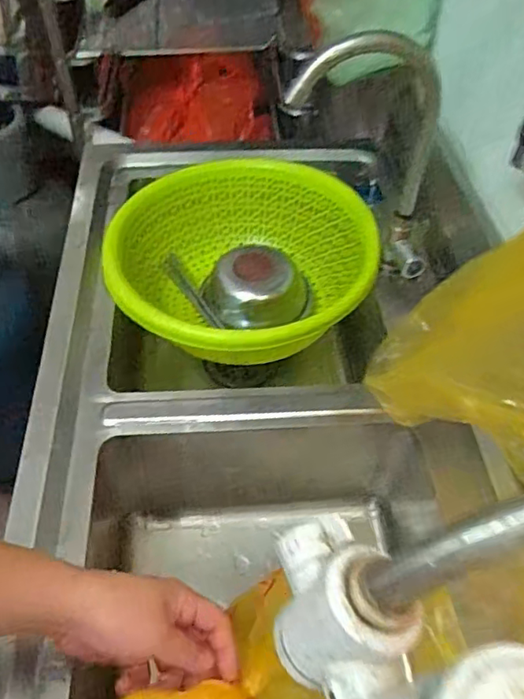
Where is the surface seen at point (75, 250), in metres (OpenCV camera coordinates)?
(-0.241, -0.127, 0.743)

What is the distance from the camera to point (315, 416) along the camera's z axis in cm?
58.7

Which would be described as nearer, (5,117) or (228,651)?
(228,651)

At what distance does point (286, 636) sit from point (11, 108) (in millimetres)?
1309

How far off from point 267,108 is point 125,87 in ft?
0.985

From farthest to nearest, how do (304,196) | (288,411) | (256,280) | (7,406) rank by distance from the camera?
1. (7,406)
2. (304,196)
3. (256,280)
4. (288,411)

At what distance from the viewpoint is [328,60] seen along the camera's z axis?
1.833 ft

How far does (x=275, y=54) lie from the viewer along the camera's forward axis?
1.135 meters

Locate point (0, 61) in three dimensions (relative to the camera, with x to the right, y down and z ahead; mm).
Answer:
(-545, -595, 1211)

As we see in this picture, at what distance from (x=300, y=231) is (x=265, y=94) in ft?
1.548

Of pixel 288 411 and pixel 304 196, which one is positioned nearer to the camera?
pixel 288 411

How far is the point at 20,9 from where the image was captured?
4.086ft

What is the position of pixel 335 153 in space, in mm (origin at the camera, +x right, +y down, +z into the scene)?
(115, -306, 924)

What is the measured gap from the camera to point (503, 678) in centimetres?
17.2

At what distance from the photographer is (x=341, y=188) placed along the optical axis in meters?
0.828

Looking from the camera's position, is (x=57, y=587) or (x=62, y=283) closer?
(x=57, y=587)

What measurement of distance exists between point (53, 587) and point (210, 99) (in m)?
1.103

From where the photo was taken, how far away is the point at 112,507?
68.4 cm

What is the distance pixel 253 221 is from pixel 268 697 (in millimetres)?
674

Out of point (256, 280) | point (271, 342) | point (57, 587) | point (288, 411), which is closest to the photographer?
point (57, 587)

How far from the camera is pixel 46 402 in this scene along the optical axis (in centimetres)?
58.5

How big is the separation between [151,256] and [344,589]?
696 mm

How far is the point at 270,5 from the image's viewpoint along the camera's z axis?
1.087 meters
